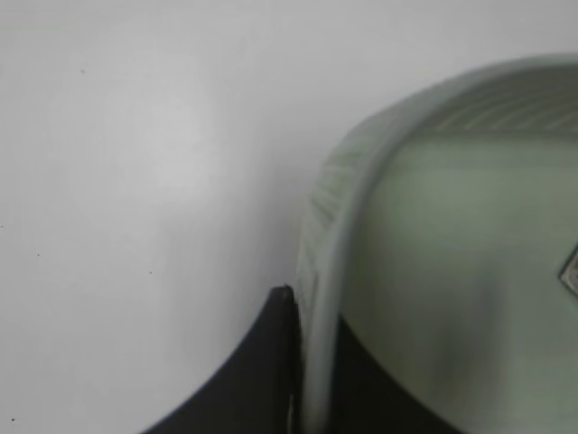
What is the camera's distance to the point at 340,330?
0.309 feet

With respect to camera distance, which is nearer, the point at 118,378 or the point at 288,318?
the point at 288,318

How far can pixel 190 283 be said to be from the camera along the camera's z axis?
0.242 m

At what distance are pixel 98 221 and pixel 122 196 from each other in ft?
0.058

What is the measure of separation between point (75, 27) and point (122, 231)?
10.6 centimetres

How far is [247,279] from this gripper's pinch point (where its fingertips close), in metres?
0.129

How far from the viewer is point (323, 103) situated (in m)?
0.245

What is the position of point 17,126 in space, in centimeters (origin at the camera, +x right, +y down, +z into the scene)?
(-13.8, -3.9, 22.6)

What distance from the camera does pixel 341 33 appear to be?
0.244 metres

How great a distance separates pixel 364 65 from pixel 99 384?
0.738 ft

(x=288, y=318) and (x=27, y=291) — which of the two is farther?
(x=27, y=291)

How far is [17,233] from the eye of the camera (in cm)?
23.0

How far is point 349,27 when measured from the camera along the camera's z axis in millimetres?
245

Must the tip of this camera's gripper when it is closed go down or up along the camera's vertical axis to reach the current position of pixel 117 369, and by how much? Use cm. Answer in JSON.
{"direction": "down", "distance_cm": 5.6}

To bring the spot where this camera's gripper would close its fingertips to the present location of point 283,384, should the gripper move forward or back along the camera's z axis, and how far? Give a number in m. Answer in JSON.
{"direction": "back", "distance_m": 0.038}

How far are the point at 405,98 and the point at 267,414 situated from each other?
0.648ft

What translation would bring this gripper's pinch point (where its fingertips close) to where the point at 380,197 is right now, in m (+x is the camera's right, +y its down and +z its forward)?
(0.033, -0.035, 0.054)

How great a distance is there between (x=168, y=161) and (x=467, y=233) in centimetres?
15.2

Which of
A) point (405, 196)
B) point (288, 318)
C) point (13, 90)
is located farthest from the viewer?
point (13, 90)

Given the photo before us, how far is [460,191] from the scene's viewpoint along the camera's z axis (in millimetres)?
179

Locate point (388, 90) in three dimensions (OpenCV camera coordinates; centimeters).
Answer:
(5.4, -6.3, 24.7)

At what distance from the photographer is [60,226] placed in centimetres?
23.2

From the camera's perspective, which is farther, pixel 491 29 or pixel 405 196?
pixel 491 29

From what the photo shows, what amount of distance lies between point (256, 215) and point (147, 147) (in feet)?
0.223

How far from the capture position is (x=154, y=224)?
0.238 metres

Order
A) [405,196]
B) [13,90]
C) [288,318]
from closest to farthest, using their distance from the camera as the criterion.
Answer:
[288,318] < [405,196] < [13,90]

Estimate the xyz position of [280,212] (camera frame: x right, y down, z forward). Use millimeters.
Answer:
(-6, 4, 245)
